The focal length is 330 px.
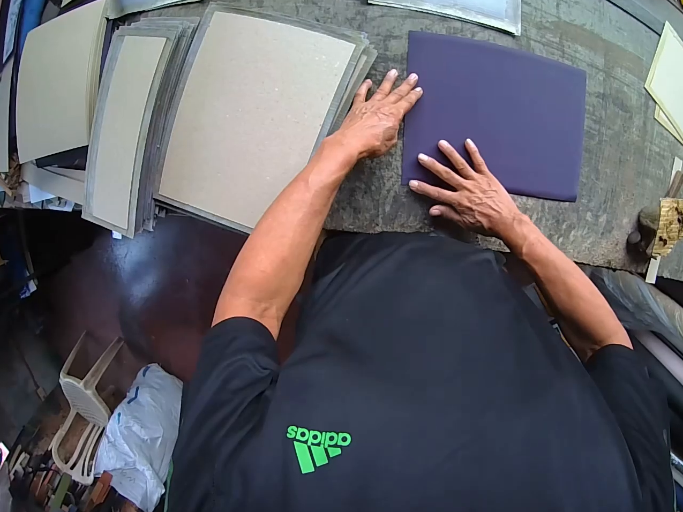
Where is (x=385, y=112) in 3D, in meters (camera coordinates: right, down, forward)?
(0.055, -0.189, 0.400)

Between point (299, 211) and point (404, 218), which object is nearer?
point (299, 211)

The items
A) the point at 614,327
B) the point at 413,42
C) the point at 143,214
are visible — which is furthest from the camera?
the point at 143,214

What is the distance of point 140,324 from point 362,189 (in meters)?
1.649

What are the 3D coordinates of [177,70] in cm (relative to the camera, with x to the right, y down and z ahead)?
(-26.4, -29.0, 41.0)

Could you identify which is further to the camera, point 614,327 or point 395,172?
point 395,172

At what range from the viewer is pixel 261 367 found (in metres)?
0.264

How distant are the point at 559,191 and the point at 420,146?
0.268 meters

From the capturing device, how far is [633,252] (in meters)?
0.498

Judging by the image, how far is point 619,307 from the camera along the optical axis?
1.126 metres

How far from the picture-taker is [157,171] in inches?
18.53

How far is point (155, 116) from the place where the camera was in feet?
1.370

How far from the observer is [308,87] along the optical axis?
42.2cm

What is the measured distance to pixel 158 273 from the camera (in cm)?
149.1

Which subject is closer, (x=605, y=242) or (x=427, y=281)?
(x=427, y=281)

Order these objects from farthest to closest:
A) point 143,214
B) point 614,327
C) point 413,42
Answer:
point 143,214
point 413,42
point 614,327

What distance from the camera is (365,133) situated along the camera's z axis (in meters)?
0.385

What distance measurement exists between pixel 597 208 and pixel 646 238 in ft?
0.539

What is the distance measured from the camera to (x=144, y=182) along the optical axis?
1.503 feet

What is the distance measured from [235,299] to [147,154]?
0.318m

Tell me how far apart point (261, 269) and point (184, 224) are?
4.301 ft

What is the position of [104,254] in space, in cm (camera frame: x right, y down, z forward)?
(-126.9, -1.3, 142.3)

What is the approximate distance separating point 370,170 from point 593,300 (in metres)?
0.372
